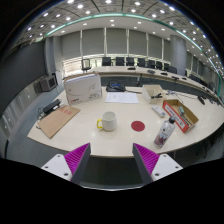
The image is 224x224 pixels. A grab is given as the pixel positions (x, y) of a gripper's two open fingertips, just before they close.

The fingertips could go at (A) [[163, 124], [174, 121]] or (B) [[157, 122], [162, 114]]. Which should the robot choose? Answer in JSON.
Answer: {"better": "A", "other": "misses"}

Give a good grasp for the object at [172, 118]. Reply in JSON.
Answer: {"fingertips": [[162, 121], [176, 123]]}

